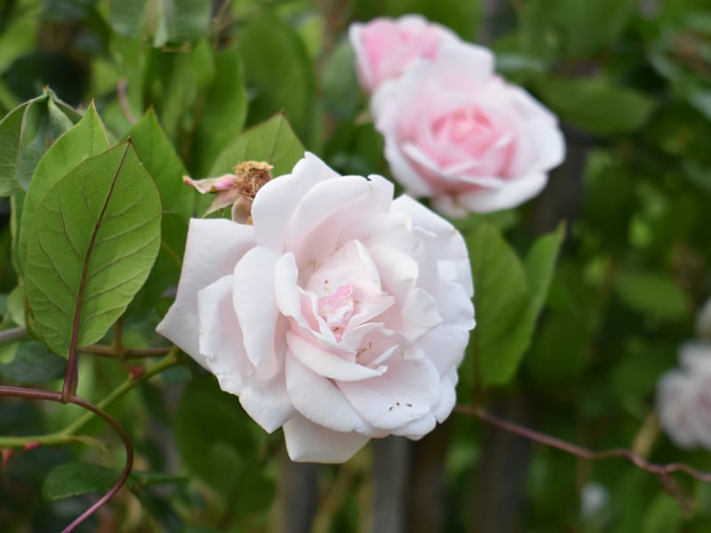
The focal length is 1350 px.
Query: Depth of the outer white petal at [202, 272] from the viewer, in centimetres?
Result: 35.5 centimetres
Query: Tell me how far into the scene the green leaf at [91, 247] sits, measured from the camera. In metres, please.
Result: 0.360 metres
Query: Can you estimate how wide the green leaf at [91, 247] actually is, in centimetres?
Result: 3.3 centimetres
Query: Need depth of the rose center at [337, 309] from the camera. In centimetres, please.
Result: 35.9 centimetres
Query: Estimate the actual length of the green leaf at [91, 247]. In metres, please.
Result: 0.059 metres
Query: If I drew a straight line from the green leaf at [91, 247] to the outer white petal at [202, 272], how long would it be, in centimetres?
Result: 3.1 centimetres
